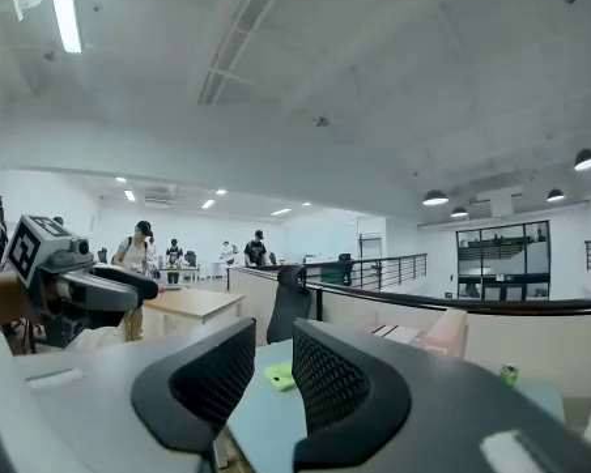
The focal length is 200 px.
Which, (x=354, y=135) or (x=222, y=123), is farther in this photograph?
(x=354, y=135)

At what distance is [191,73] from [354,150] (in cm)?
343.8

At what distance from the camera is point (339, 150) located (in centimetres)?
380.6

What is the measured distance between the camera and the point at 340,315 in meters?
1.180

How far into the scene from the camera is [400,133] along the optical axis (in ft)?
11.223

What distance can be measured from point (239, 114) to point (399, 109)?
2677 mm

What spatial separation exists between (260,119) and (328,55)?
4.748 feet

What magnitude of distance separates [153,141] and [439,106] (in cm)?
452.8

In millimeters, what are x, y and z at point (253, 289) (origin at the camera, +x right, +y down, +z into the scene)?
(-453, 581, 2073)

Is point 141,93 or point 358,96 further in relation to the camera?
point 358,96

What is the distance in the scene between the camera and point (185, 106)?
222.2 cm

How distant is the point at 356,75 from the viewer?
224.1cm

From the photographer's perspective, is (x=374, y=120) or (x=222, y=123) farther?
(x=374, y=120)

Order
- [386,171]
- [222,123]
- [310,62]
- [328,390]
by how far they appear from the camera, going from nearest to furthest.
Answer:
[328,390]
[310,62]
[222,123]
[386,171]

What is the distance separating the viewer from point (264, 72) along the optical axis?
2.134 m

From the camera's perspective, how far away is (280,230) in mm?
5352

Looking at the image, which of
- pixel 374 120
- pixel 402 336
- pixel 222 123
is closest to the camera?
pixel 402 336

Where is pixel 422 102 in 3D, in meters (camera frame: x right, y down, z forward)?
(2.177, -2.157, 2.588)

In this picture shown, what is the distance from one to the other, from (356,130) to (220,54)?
107.16 inches

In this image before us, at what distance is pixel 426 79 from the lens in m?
2.131

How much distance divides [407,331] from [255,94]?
3.278 meters

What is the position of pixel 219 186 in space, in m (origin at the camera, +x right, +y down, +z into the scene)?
(-1.106, -0.731, 2.657)

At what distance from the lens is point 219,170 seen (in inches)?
103.76
